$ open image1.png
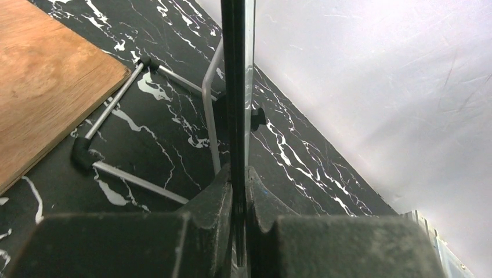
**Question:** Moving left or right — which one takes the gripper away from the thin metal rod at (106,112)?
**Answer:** right

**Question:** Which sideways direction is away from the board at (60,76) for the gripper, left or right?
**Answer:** right

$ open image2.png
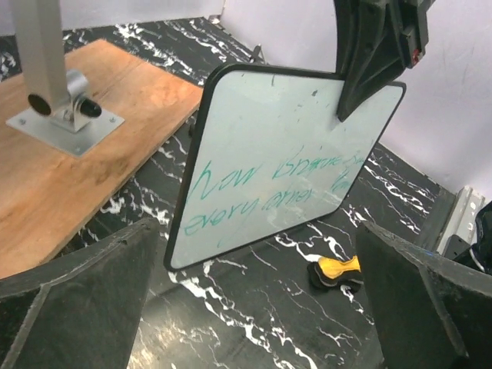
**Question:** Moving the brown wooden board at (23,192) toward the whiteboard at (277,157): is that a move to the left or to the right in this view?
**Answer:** right

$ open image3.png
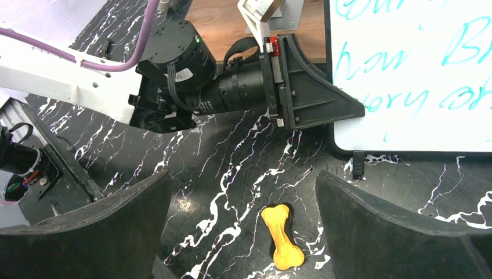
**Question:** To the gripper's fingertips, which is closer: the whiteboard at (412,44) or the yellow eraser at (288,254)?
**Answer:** yellow eraser

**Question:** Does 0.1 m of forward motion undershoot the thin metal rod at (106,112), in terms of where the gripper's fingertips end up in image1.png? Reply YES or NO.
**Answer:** NO

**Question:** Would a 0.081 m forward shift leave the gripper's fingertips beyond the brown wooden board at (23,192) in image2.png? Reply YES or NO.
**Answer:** NO

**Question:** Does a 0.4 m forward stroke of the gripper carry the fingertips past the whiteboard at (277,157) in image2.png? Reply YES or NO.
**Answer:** YES

